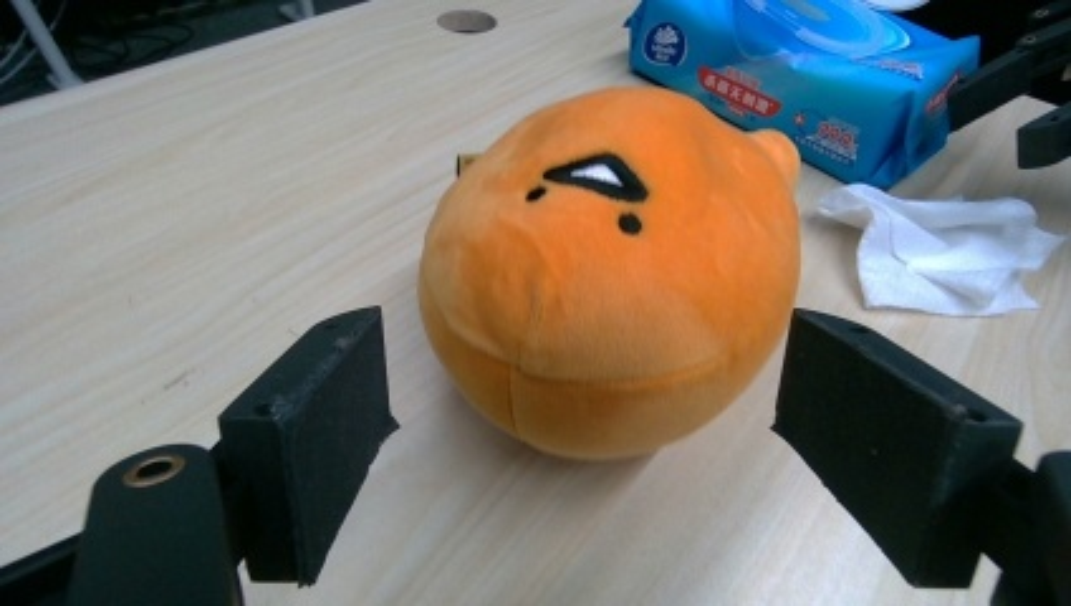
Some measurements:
the plush toy width (real):
112 millimetres
the plush toy observed depth:
135 millimetres
